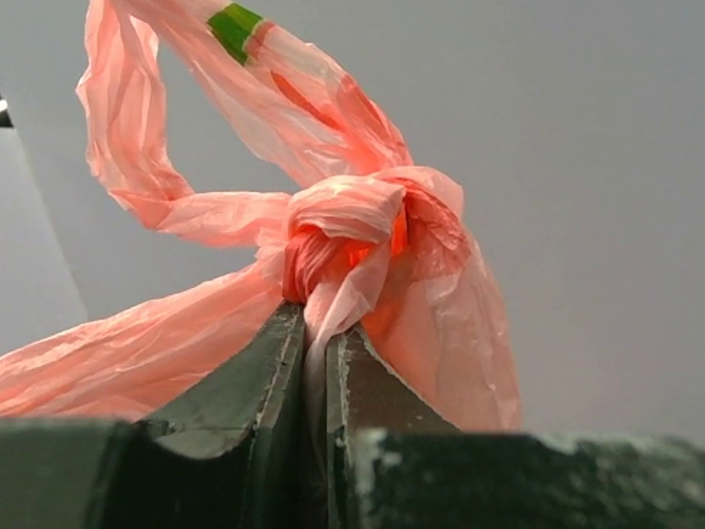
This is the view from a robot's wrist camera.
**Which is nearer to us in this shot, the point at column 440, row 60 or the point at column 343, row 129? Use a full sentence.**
Weighing the point at column 440, row 60 against the point at column 343, row 129 for camera distance, the nearer is the point at column 343, row 129.

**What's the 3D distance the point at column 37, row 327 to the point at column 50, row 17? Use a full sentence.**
Measured point to point, the point at column 37, row 327 and the point at column 50, row 17 are 0.349 metres apart.

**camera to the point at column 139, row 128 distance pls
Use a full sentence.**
From the lens, the point at column 139, row 128 is about 0.168 metres away.

